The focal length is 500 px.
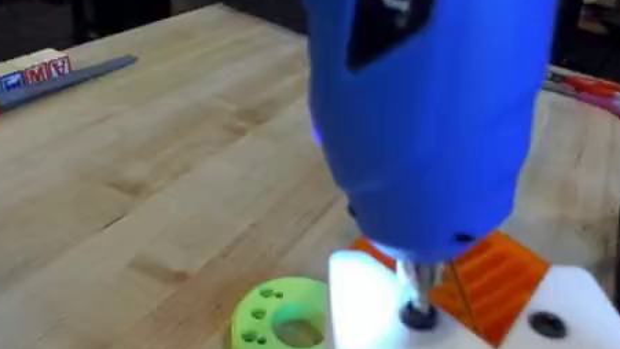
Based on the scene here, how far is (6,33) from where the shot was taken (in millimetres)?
2797

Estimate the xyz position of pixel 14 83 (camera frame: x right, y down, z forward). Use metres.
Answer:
(-0.327, -0.101, 0.555)

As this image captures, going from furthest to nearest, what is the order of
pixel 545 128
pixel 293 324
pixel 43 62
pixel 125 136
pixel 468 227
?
pixel 545 128 → pixel 43 62 → pixel 125 136 → pixel 293 324 → pixel 468 227

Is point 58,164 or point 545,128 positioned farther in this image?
point 545,128

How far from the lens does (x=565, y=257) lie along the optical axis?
0.451 metres

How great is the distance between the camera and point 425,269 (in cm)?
11.2

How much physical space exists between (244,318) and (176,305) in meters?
0.057

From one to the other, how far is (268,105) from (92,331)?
36.7 centimetres

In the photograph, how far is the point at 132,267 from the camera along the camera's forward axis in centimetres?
37.6

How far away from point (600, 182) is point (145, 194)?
49.4cm

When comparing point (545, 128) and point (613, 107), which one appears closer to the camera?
point (545, 128)

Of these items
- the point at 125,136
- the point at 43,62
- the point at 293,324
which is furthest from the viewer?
the point at 43,62

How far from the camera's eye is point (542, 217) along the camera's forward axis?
0.497 meters

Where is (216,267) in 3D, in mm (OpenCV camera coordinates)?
(-73, 72, 387)

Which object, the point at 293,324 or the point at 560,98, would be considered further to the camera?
the point at 560,98

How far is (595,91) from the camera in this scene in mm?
774

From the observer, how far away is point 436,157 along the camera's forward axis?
0.074 m

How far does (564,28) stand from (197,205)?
1.586m

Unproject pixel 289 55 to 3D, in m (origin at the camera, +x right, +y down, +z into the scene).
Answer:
(-0.031, -0.181, 0.769)

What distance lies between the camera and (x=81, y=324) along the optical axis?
12.96 inches

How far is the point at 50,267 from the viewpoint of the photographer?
14.43 inches

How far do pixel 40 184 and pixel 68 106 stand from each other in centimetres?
15.1

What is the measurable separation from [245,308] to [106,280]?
110 mm
